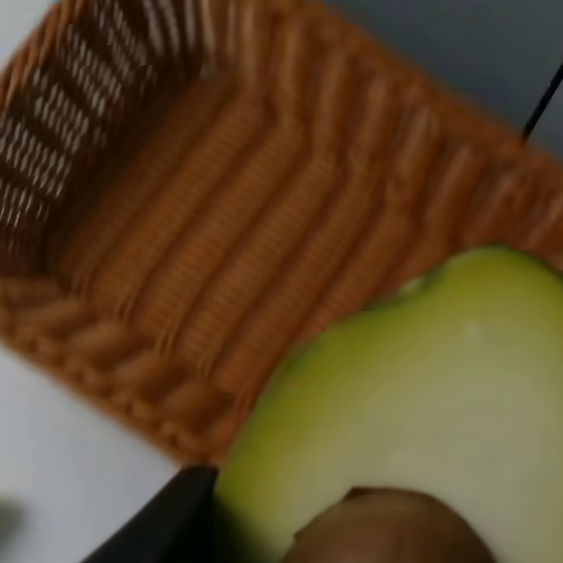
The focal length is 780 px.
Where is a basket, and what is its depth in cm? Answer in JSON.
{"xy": [214, 169], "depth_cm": 45.1}
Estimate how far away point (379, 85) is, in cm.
40.7
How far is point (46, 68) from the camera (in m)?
0.394
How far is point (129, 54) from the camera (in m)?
0.434
